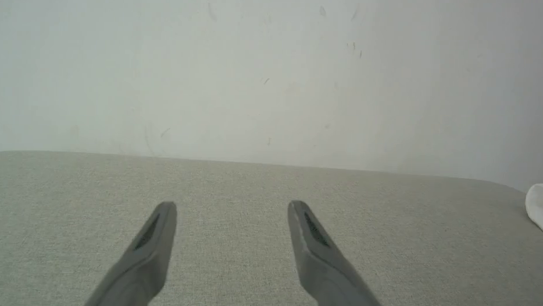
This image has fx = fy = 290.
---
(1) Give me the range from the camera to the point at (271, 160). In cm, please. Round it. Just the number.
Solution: 66
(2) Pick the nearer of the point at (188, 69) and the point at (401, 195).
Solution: point at (401, 195)
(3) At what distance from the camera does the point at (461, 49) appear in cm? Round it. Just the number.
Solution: 64
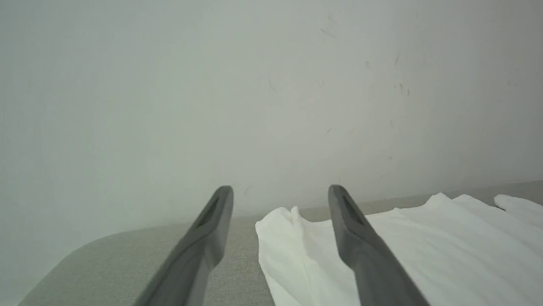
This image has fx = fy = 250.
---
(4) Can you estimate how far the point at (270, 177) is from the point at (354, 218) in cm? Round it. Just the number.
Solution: 50
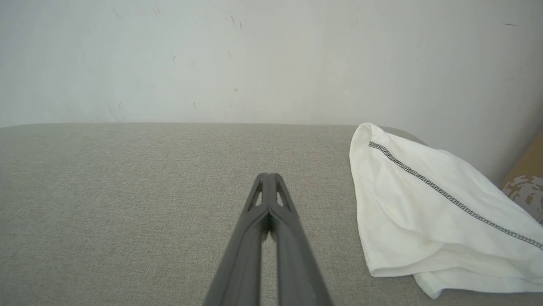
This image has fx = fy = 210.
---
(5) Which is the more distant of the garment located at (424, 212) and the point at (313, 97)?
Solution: point at (313, 97)
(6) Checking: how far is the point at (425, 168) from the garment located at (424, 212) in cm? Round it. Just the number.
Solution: 8
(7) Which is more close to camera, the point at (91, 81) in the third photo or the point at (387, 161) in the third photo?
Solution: point at (387, 161) in the third photo
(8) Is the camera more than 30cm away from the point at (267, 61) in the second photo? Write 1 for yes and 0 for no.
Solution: 1
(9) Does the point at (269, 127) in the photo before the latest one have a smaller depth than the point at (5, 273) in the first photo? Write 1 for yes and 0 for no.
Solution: 0
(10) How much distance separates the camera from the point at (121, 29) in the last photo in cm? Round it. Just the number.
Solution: 50
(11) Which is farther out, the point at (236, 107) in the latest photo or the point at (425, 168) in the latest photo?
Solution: point at (236, 107) in the latest photo
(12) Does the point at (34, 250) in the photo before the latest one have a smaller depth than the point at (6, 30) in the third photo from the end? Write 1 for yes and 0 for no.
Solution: 0
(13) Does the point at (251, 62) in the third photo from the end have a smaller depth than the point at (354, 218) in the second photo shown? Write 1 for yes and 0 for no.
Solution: 0
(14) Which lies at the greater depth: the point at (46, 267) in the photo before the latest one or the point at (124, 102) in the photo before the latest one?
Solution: point at (46, 267) in the photo before the latest one
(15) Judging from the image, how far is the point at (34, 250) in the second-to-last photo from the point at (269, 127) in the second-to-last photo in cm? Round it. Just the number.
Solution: 68
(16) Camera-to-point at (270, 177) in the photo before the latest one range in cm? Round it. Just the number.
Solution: 58
